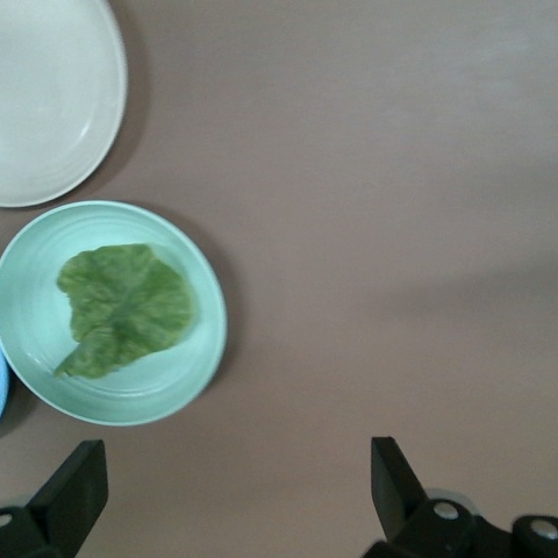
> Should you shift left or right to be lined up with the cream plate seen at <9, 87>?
left
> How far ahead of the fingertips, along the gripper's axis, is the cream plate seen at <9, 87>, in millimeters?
207 millimeters
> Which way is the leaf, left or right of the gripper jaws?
left
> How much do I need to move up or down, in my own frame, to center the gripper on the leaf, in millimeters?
16 millimeters up
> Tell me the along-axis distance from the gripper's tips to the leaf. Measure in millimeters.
220 millimeters
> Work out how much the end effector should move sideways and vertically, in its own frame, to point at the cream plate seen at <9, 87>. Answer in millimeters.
189 millimeters left, then 187 millimeters up
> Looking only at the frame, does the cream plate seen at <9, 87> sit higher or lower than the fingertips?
higher
